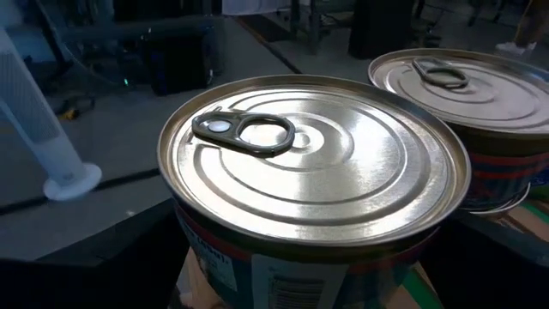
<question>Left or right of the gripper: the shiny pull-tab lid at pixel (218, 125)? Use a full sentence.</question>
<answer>With the gripper as reference, the shiny pull-tab lid at pixel (218, 125) sits to the left.</answer>
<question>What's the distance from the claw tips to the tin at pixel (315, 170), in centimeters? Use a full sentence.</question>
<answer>The straight-line distance between the gripper tips and the tin at pixel (315, 170) is 3.2 centimeters.</answer>
